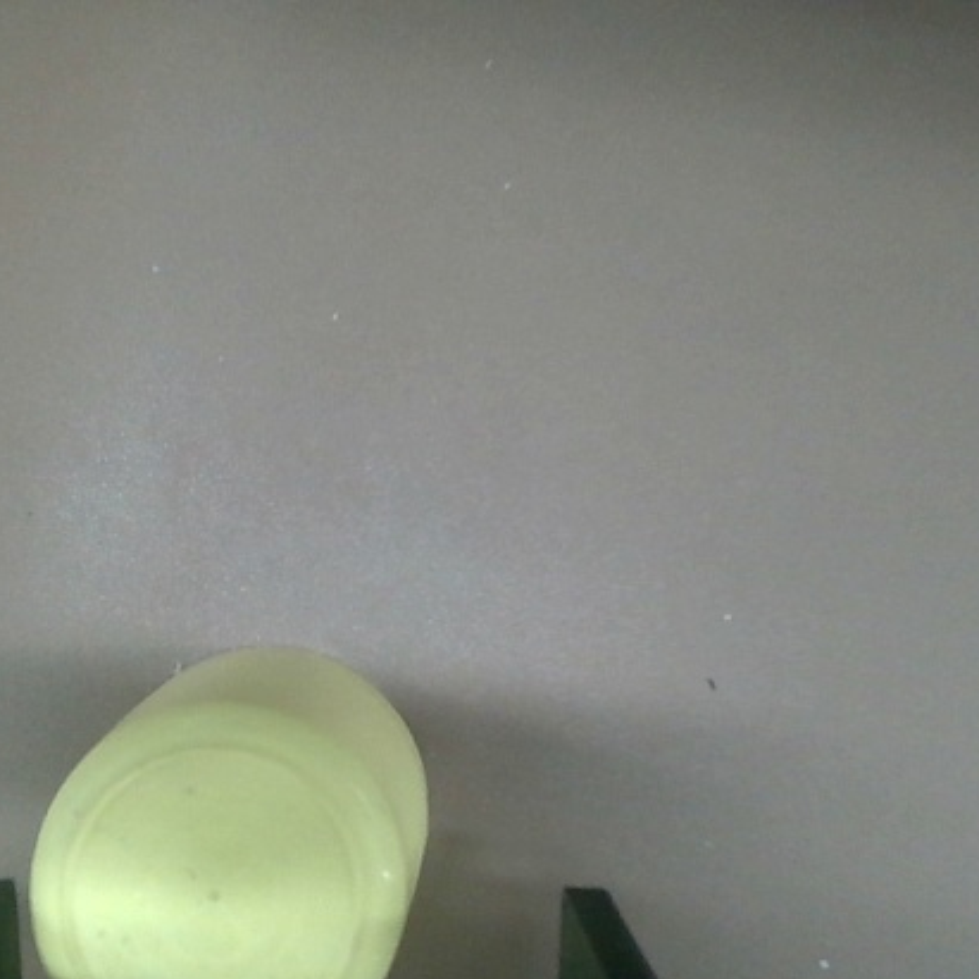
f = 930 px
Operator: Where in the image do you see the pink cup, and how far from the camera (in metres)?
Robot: There isn't a pink cup in this view.
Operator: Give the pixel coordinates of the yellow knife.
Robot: This photo doesn't show any yellow knife.
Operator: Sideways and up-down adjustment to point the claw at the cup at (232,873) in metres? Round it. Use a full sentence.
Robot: The alignment correction needed for the cup at (232,873) in the end effector's frame is 0.01 m left and 0.02 m up.
